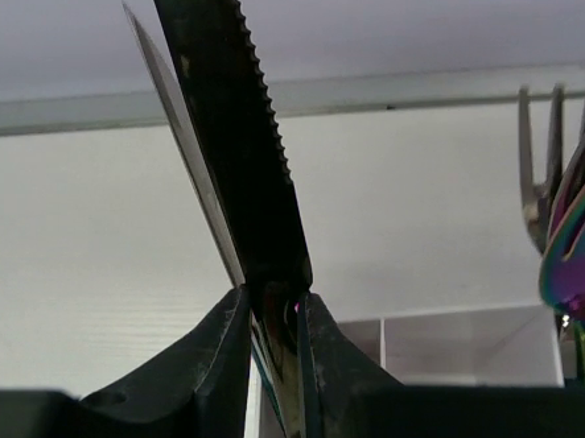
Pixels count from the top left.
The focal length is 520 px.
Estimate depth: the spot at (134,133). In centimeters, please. About 33.5 cm
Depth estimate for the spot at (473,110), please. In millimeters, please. About 311 mm
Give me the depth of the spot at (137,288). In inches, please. About 11.6 in
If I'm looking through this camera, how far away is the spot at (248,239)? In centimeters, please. About 13.2 cm
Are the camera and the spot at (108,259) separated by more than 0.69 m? No
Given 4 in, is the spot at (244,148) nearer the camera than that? No
